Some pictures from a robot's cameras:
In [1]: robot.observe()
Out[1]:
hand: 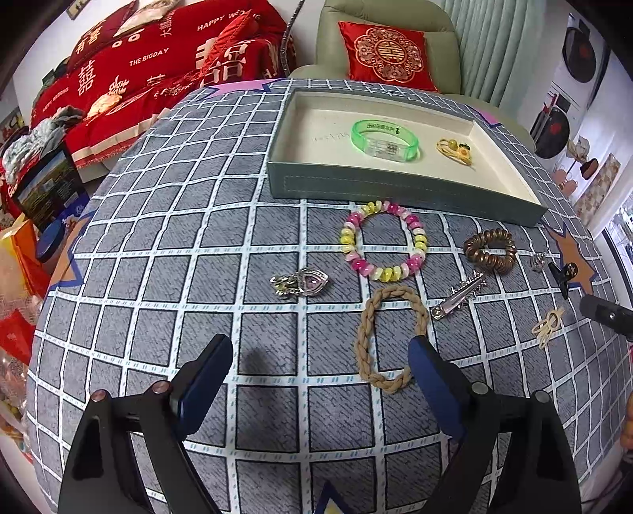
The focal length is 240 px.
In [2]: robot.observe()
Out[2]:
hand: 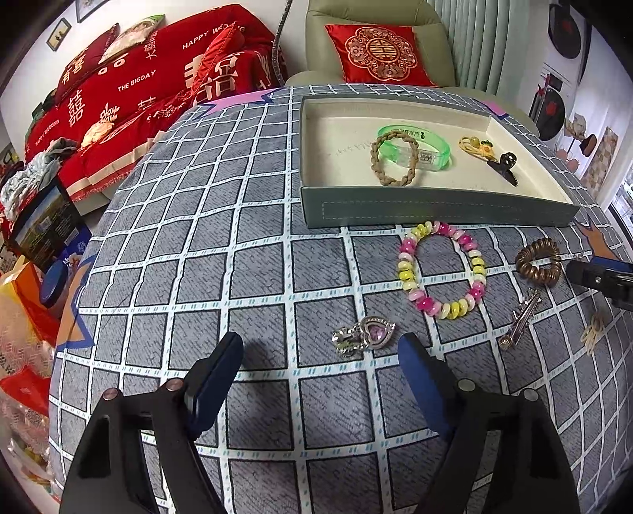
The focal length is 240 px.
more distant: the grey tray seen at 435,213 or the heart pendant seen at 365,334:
the grey tray
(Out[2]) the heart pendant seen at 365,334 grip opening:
16 mm
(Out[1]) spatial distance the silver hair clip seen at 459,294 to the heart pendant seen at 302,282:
104 mm
